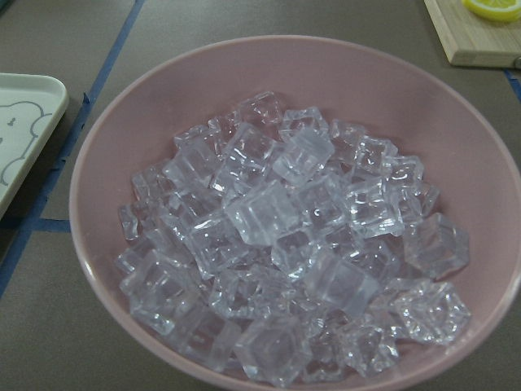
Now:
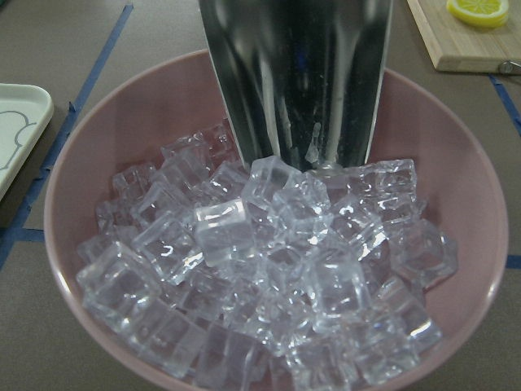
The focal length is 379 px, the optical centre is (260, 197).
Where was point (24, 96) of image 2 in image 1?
[38, 87]
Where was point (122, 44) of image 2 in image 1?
[135, 35]
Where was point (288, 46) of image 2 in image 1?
moved
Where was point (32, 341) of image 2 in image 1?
[51, 330]
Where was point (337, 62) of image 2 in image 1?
moved
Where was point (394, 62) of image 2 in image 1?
[409, 55]
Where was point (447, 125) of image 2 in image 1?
[467, 120]
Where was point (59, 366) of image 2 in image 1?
[78, 354]
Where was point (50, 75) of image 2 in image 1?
[64, 66]
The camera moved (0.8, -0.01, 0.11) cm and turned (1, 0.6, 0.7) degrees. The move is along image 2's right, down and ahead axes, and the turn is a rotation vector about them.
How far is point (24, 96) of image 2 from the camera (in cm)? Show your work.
Same point in image 1: (38, 87)
Lens distortion: small
With the camera's turn undone = (38, 87) rotated by (-1, -0.6, -0.7) degrees = (32, 96)
Disparity in x = 32 − 24 = 8 px, too small to triangulate
Depth by eye ≈ 34.0 cm
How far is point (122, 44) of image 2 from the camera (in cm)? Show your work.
Same point in image 1: (135, 35)
Lens distortion: small
With the camera's turn undone = (135, 35) rotated by (-1, -0.6, -0.7) degrees = (130, 44)
Disparity in x = 130 − 122 = 8 px, too small to triangulate
Depth by eye ≈ 40.4 cm
